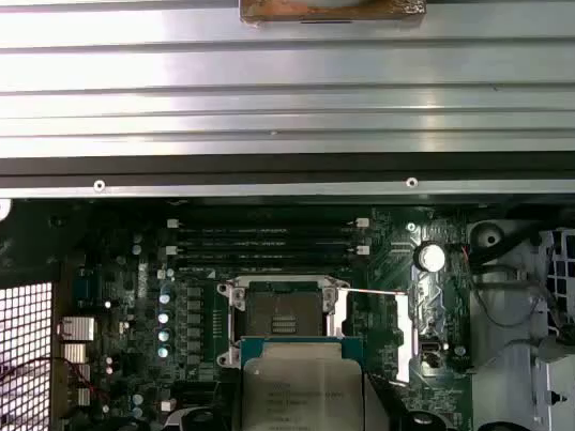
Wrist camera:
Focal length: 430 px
From where the picture was taken, point (505, 266) is about 34 cm away.
The depth of point (241, 221) exceeds that of point (217, 165) by 15 cm.
In camera coordinates, the cpu cover at pixel (404, 355) has a depth of 33 cm.
Relative to the camera, the thin locking lever at pixel (366, 290) sits at a depth of 33 cm.
The camera sees point (187, 250) at a depth of 33 cm.
As the crow flies, point (145, 306) to the cpu cover at pixel (404, 355) is 20 cm.
From the look of it, point (15, 203) is 20 cm from the camera.
